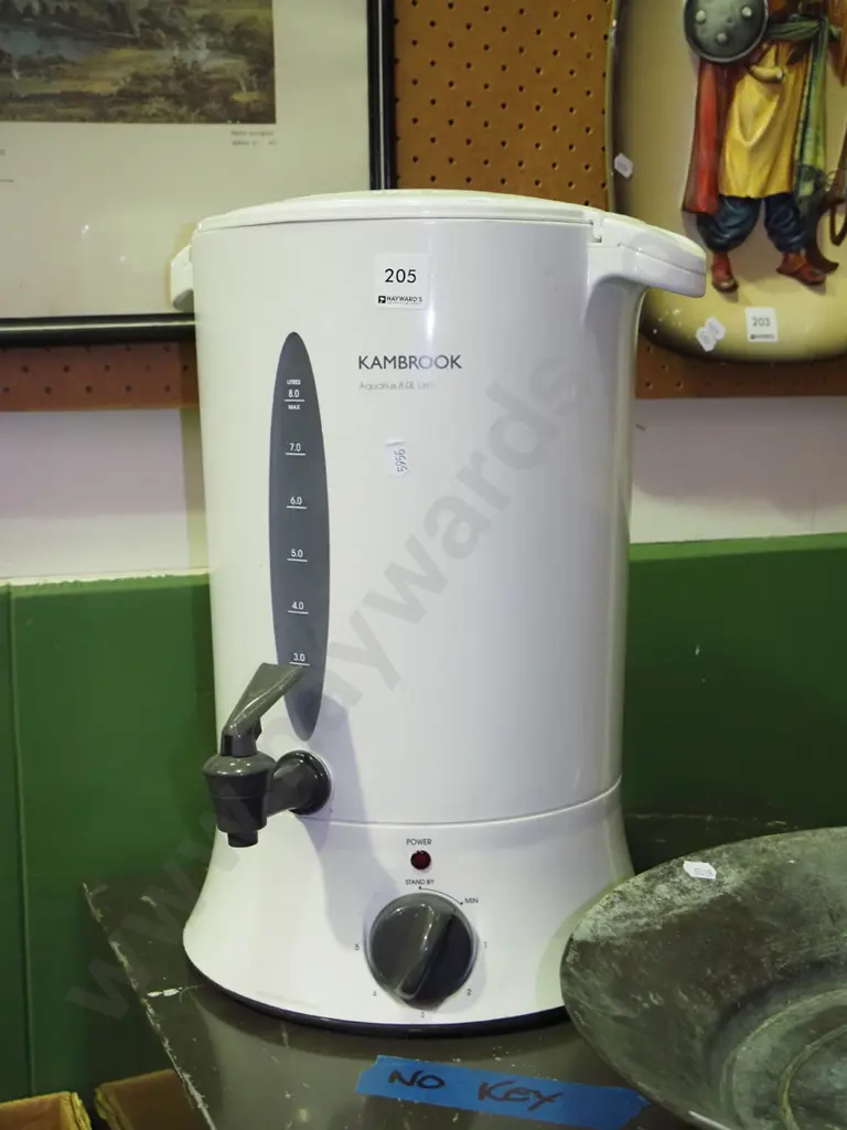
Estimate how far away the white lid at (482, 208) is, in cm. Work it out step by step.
Endpoints: (203, 221), (705, 270)
Physical size ≈ 27.7 cm
Size in the image = √((705 − 203)² + (270 − 221)²) = 504 px
Focal length ≈ 1500 px
Depth = focal length × physical size ÷ size in the image = 1500 × 27.7 ÷ 504 = 82.4 cm
